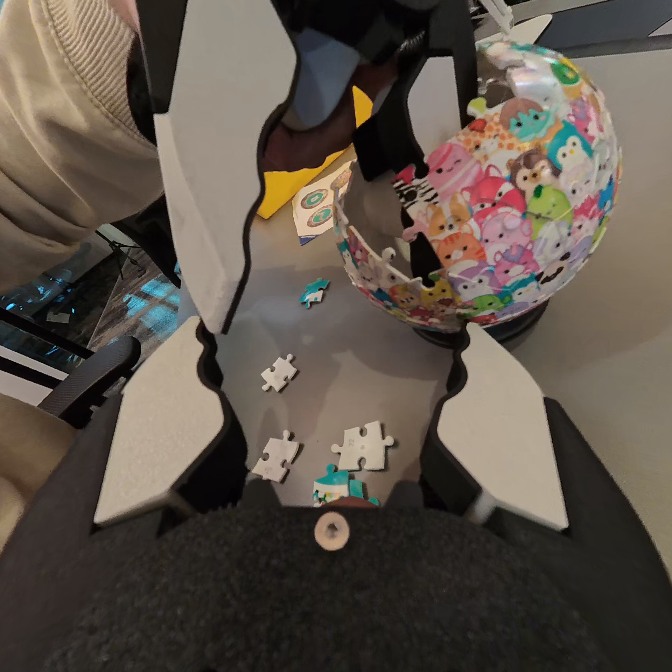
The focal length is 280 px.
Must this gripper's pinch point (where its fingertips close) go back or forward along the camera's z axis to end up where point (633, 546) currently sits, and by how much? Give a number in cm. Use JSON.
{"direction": "back", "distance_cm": 9.2}

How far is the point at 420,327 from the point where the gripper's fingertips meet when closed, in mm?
46

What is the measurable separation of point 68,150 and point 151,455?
0.218 metres

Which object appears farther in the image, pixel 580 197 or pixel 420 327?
pixel 420 327

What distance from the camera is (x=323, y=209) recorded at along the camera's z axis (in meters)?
0.394

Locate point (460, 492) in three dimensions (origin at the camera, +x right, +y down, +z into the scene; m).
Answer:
(0.029, 0.036, 0.065)

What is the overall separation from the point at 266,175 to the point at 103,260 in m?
4.705

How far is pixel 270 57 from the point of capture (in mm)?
73

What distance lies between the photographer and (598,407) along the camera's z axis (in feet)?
0.438

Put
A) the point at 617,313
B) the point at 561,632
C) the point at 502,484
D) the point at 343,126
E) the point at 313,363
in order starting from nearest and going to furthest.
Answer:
1. the point at 561,632
2. the point at 502,484
3. the point at 343,126
4. the point at 617,313
5. the point at 313,363

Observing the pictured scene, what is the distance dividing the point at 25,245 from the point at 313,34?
281 millimetres

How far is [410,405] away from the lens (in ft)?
0.581

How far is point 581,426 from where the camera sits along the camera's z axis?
13.2 centimetres

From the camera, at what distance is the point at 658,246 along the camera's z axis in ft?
0.529

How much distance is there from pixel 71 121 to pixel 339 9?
0.169 metres

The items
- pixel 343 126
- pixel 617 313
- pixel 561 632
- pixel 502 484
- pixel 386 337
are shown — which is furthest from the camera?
pixel 386 337

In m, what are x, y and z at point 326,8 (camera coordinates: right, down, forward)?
(-0.003, -0.098, 0.085)

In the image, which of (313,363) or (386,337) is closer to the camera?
(386,337)

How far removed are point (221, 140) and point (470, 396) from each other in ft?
0.314

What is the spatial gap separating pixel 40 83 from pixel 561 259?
0.275m

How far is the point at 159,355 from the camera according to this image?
0.095 m

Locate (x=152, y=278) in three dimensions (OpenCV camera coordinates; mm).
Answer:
(-1944, -605, 2980)

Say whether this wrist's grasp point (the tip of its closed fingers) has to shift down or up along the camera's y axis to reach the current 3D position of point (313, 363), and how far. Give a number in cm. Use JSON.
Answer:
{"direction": "down", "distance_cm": 3.3}

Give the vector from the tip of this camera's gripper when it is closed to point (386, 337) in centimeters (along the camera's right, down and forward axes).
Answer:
(3.9, 1.1, 7.3)

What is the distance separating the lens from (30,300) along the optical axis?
9.984 feet

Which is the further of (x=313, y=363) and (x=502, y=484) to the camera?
(x=313, y=363)

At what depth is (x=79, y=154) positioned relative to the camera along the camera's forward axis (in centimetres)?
17.8
